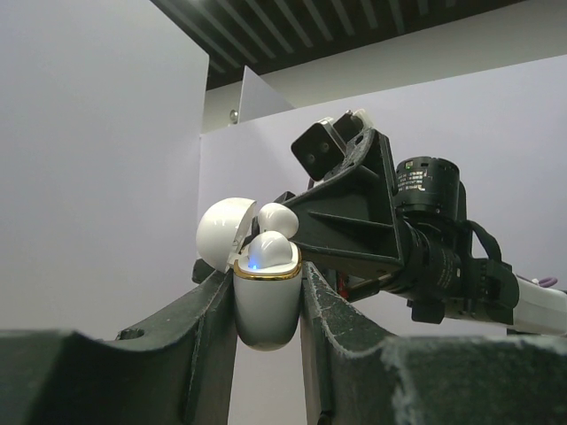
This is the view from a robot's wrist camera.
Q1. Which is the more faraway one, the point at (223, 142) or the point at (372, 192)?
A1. The point at (223, 142)

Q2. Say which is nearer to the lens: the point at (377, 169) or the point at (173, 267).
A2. The point at (377, 169)

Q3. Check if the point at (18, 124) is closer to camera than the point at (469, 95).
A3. Yes

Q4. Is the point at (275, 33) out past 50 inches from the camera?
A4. Yes

